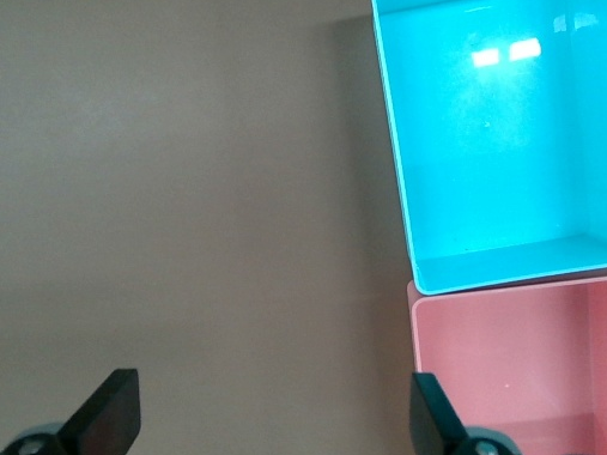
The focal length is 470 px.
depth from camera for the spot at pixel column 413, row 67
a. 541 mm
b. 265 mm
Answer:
a. 541 mm
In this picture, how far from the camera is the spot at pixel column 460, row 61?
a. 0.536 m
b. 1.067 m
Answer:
a. 0.536 m
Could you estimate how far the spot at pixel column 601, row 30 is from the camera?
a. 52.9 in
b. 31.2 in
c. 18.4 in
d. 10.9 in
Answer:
c. 18.4 in
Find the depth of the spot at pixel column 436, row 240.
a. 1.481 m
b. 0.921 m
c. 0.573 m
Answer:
c. 0.573 m
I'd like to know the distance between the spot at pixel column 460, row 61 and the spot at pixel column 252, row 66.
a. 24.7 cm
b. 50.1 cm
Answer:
a. 24.7 cm
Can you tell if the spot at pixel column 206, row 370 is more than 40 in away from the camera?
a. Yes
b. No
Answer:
b. No
